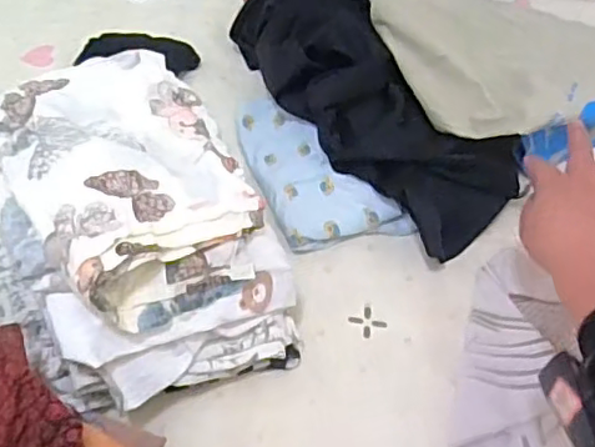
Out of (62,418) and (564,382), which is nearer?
(62,418)

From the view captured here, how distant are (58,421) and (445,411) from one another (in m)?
0.29

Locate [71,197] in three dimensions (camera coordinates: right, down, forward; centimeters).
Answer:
(-14.9, -1.7, 46.4)

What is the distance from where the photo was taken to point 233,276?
512 millimetres

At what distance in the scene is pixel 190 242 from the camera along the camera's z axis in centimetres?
48.4

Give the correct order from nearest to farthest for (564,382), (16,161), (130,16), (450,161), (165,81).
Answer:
(564,382)
(16,161)
(165,81)
(450,161)
(130,16)

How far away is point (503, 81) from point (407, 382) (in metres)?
0.31

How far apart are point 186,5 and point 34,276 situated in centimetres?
48.9

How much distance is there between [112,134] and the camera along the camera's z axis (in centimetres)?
52.7

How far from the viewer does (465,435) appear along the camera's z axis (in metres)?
0.53

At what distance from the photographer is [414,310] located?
1.953 feet

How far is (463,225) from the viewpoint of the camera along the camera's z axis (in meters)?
0.63

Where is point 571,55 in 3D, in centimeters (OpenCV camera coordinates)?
(27.5, -16.8, 68.6)

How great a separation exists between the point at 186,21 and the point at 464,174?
15.46 inches

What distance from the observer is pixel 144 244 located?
0.46 metres

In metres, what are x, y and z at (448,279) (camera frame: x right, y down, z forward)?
(0.133, 0.049, 0.613)

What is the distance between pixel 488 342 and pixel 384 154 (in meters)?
0.20

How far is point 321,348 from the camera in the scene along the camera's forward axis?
0.57 meters

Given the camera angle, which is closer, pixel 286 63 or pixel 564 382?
pixel 564 382

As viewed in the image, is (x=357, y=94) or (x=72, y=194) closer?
(x=72, y=194)

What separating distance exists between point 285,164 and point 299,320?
17.0 centimetres

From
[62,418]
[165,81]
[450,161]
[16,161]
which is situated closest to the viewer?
[62,418]

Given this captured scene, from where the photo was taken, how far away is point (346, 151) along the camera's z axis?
673 millimetres
